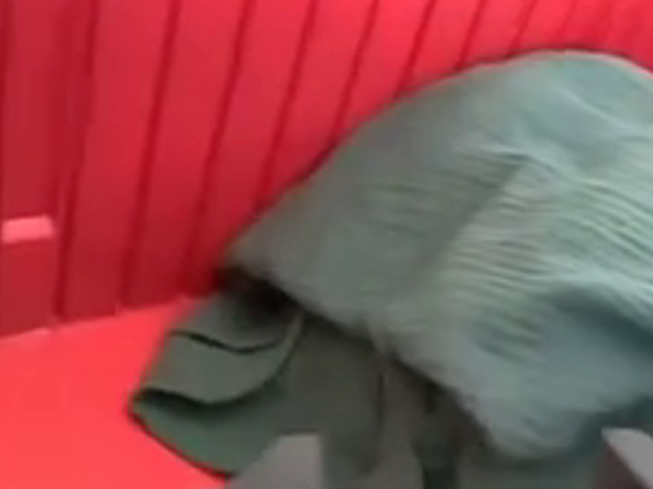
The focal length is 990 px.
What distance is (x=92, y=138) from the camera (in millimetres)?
335

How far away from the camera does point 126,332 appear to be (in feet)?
1.260

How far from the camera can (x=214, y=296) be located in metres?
0.402

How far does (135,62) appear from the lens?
1.076 ft

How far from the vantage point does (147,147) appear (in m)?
0.353

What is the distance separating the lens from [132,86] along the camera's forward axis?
13.10 inches
